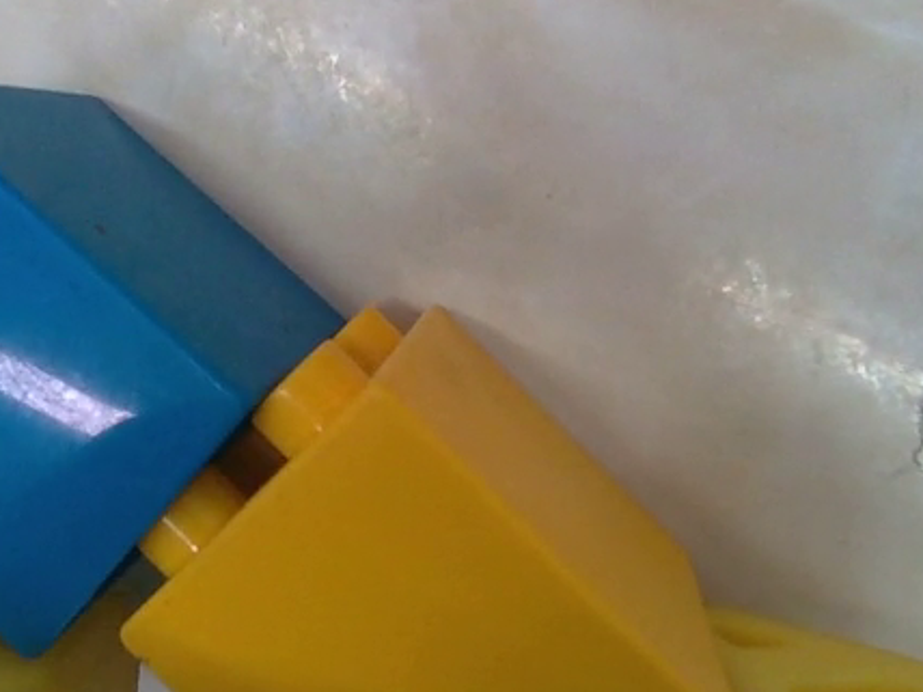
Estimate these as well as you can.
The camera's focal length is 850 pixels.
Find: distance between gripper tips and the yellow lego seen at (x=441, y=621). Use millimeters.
Around 33 millimeters.
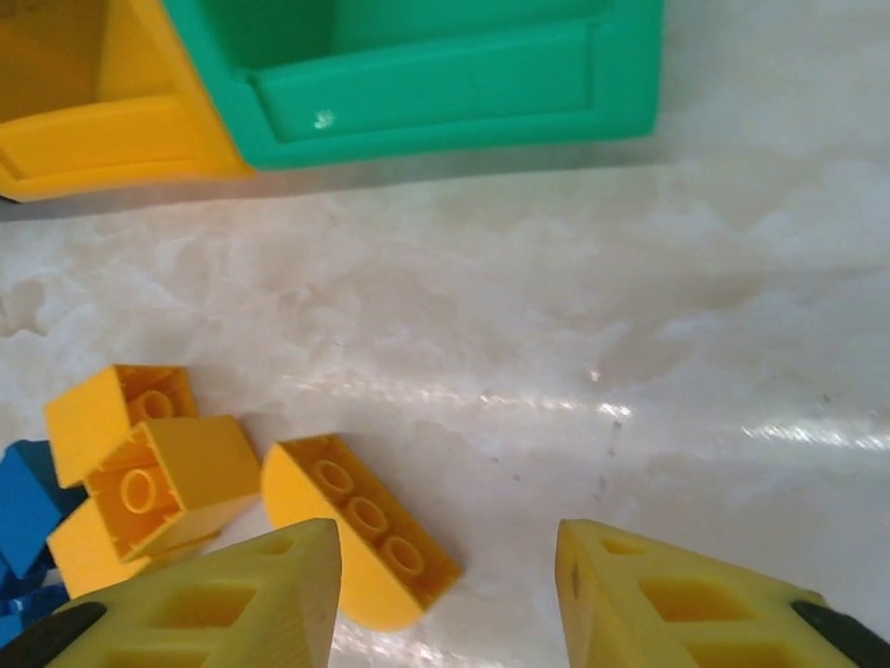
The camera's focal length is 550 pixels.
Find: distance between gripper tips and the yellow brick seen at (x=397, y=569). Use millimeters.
Around 66 millimeters.
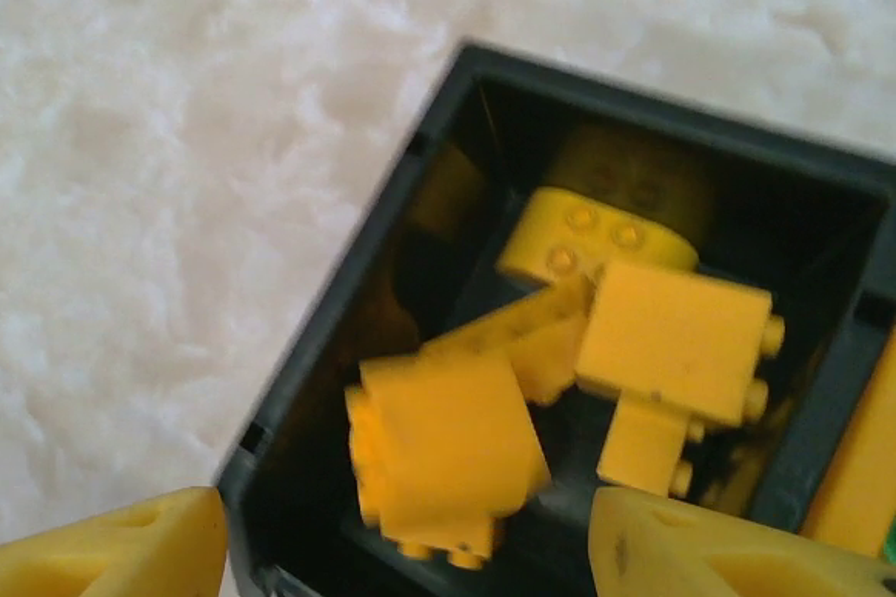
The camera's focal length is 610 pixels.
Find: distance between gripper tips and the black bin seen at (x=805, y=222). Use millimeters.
Around 130 millimeters.
